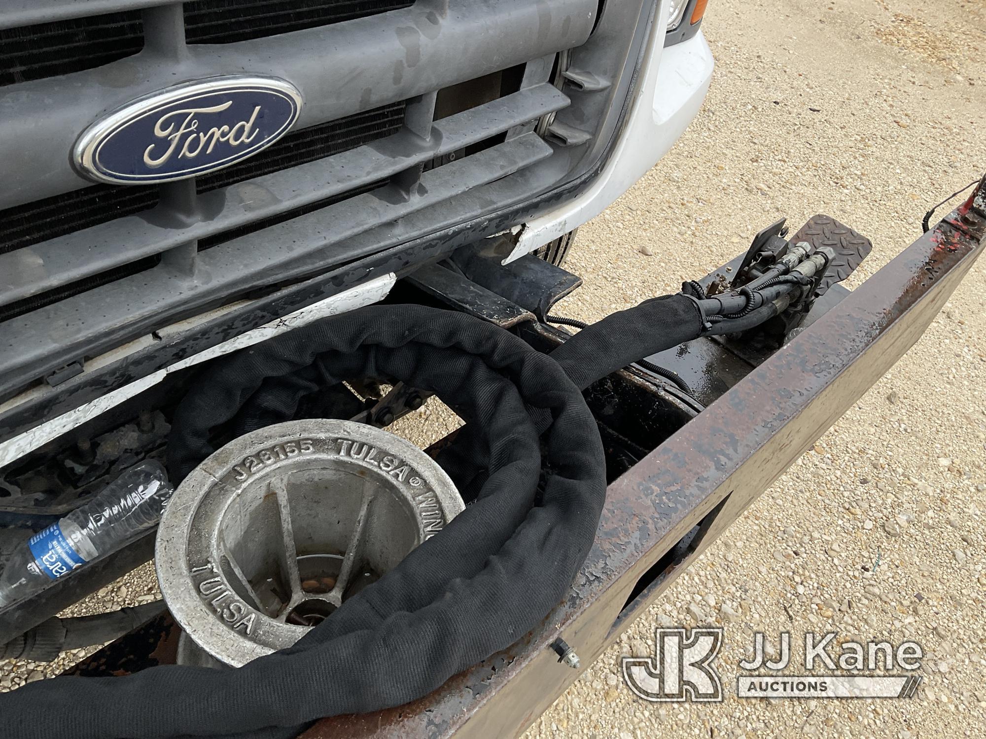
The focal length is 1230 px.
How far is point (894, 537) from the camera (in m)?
2.083
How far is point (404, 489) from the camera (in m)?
1.306
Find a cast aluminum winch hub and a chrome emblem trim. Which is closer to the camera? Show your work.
Cast aluminum winch hub: at (292, 529), depth ≈ 139.3 cm
Chrome emblem trim: at (186, 130), depth ≈ 110.3 cm
Comparison: 110.3 < 139.3
Closer to the camera: chrome emblem trim
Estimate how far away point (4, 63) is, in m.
1.060
